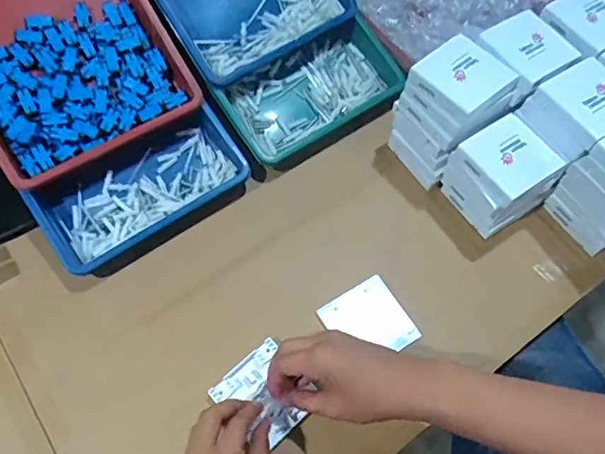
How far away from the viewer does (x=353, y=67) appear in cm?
70.5

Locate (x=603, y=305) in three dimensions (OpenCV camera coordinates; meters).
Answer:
(0.784, 0.203, 1.350)

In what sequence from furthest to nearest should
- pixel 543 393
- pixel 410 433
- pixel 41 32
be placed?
pixel 41 32
pixel 410 433
pixel 543 393

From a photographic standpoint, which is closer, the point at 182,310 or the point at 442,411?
the point at 442,411

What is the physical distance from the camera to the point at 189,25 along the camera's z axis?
67.7 centimetres

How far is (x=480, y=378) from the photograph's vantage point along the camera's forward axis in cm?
43.7

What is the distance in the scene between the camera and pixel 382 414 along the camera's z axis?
0.454m

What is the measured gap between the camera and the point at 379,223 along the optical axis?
0.669 m

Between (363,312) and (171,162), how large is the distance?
11.70 inches

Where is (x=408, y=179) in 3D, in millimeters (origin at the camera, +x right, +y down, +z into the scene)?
(137, -61, 668)

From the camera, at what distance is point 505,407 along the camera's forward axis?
16.48 inches

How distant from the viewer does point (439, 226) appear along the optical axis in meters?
0.644

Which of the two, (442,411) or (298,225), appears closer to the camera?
(442,411)

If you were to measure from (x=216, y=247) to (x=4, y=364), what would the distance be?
0.261m

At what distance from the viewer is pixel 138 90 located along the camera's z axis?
0.623 meters

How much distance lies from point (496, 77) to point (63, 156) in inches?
19.10

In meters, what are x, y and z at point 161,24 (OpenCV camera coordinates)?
(-0.169, -0.243, 0.623)

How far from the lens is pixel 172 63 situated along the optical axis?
63.7 centimetres

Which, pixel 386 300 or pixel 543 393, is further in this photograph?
pixel 386 300

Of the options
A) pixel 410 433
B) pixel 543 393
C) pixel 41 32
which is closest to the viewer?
pixel 543 393

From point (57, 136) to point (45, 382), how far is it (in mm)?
269

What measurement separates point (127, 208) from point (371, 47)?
38.1 centimetres

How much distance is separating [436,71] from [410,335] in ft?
0.945
